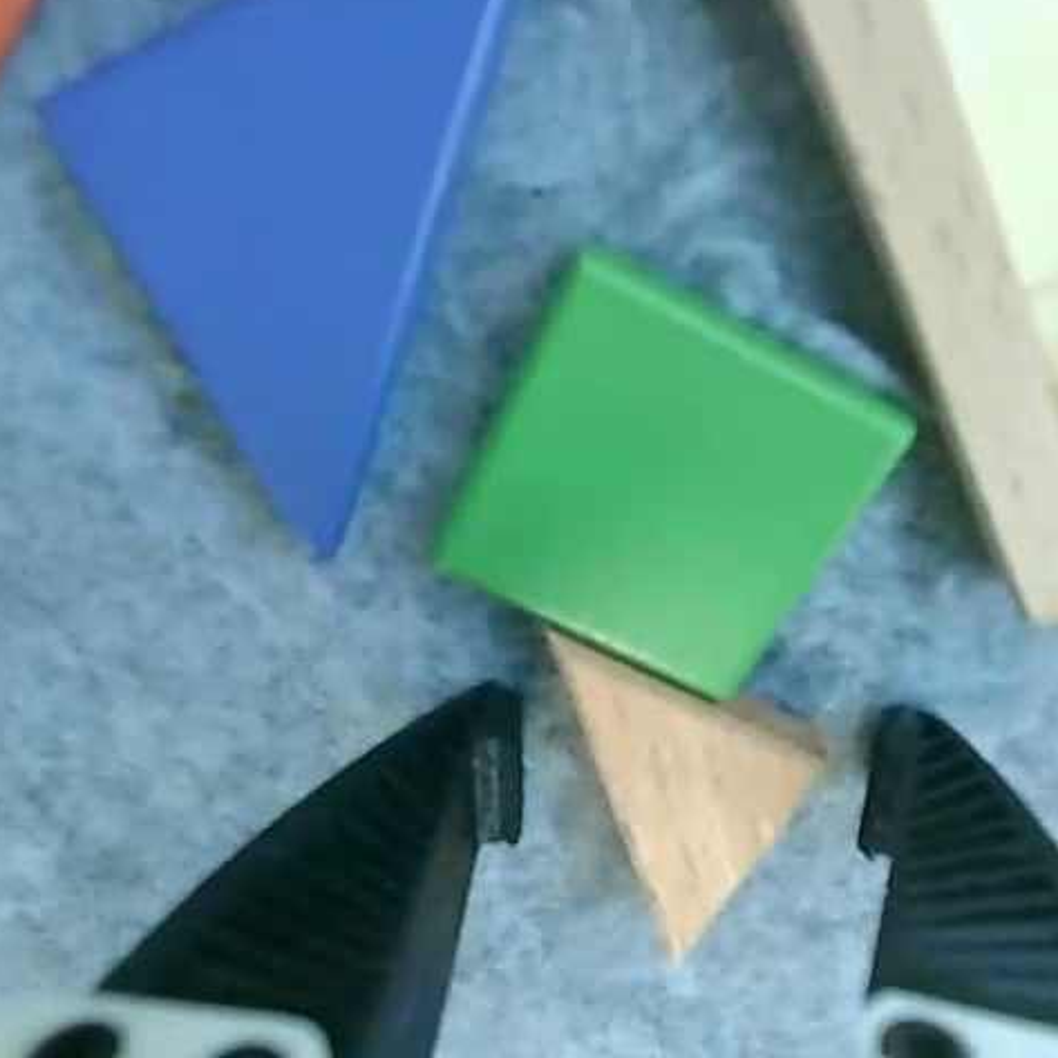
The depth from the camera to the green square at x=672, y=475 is 3.7 in.
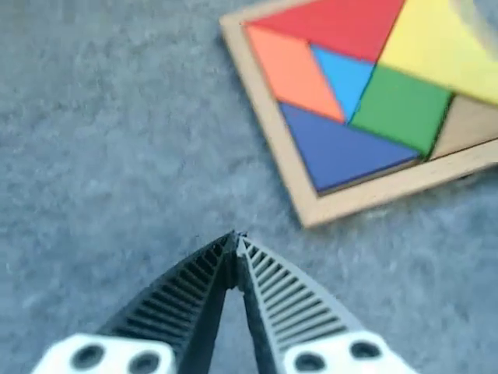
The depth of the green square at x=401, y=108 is 6.2 in.
